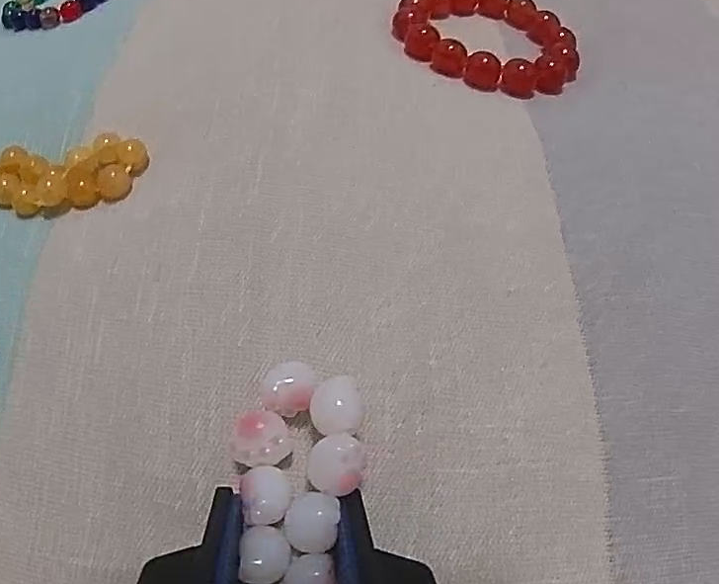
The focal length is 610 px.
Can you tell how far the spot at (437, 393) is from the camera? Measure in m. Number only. 0.143
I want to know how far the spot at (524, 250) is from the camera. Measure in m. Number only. 0.170
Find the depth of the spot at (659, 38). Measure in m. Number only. 0.261
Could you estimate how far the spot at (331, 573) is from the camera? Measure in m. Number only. 0.108
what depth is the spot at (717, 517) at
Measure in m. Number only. 0.128
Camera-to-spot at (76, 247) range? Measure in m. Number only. 0.161
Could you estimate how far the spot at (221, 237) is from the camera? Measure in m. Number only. 0.166
